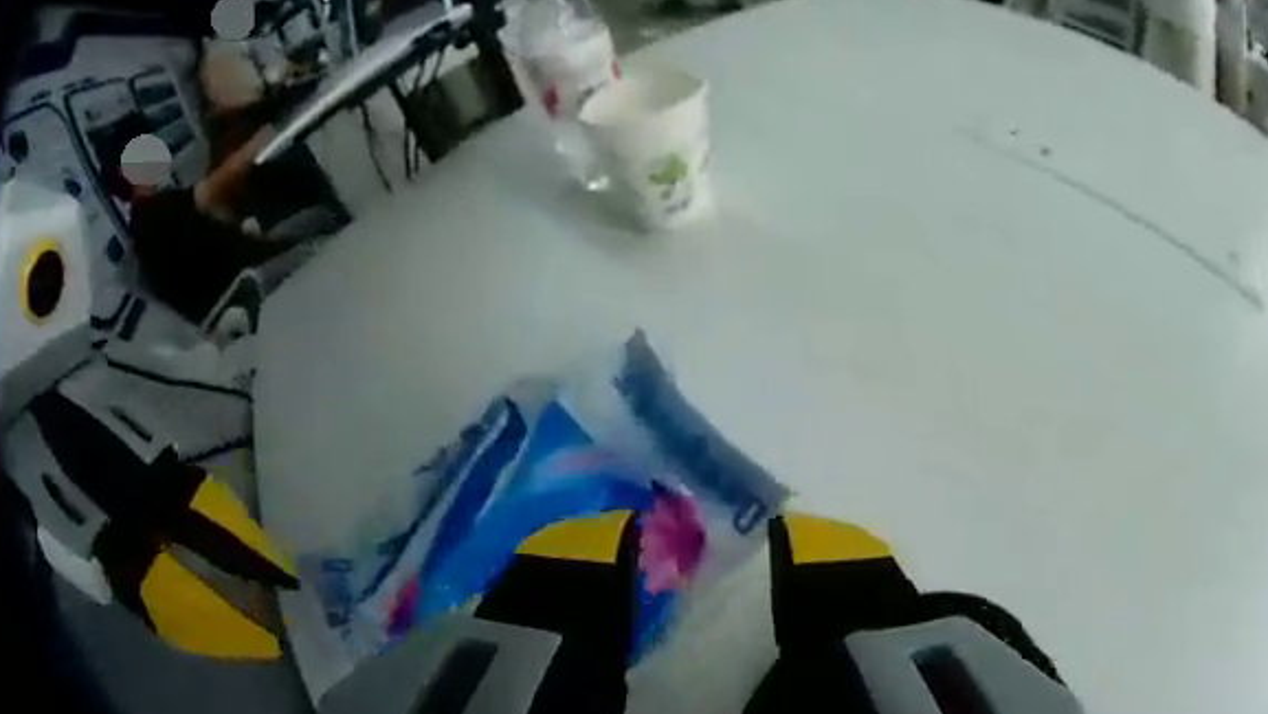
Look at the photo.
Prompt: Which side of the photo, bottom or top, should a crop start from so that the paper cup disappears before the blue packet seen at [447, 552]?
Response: Top.

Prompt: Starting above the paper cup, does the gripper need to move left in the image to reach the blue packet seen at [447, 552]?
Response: Yes.

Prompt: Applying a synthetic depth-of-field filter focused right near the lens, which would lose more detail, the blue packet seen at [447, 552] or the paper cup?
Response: The paper cup.

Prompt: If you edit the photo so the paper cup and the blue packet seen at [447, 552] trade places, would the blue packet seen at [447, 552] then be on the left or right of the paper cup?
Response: Right.

